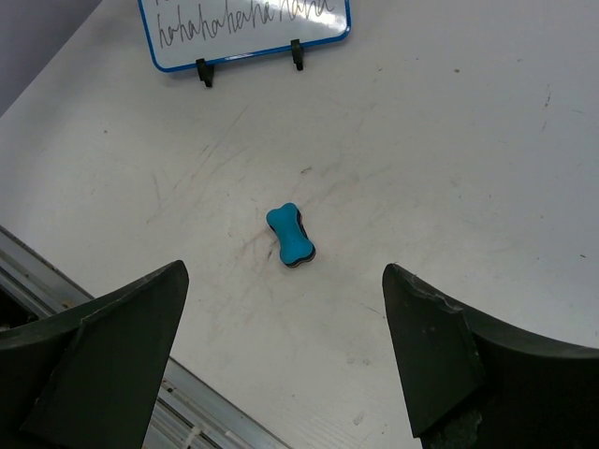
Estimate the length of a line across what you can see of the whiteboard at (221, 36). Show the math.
Physical span ≈ 29.9 cm
Edge pixels: (147, 36), (344, 36)
Apparent span = 344 - 147 = 197 px
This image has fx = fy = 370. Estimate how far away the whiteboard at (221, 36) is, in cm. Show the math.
Depth = focal length · physical span / apparent span = 370 · 29.9 / 197 = 56.2 cm
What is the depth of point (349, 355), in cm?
37.2
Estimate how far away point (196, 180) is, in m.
0.504
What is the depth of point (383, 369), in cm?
36.0
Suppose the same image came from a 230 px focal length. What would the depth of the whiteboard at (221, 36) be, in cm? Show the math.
Depth = focal length · physical span / apparent span = 230 · 29.9 / 197 = 34.9 cm
